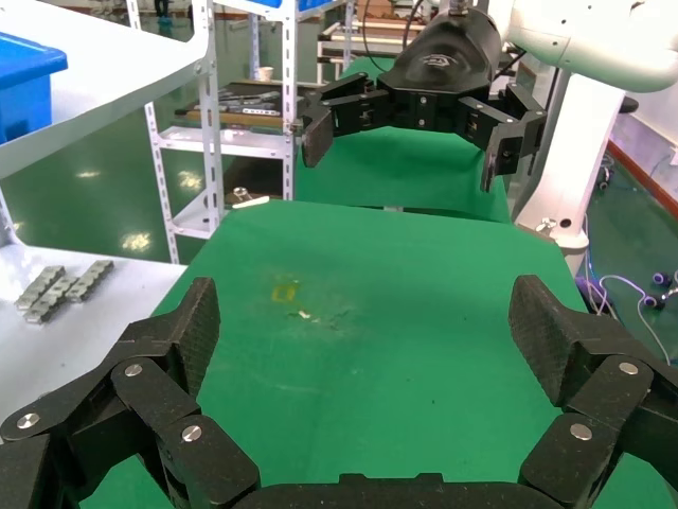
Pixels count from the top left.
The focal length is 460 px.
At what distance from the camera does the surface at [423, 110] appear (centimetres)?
Roughly 31.6 cm from the viewpoint.

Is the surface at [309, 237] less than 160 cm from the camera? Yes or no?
Yes.

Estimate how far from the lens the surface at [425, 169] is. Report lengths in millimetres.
Maybe 1380 mm.

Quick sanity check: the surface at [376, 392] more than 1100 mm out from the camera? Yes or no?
No.

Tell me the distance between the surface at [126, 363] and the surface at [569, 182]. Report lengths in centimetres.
Straight line: 183.2 cm.

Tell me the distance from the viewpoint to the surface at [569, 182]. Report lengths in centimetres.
I'd estimate 168.5 cm.

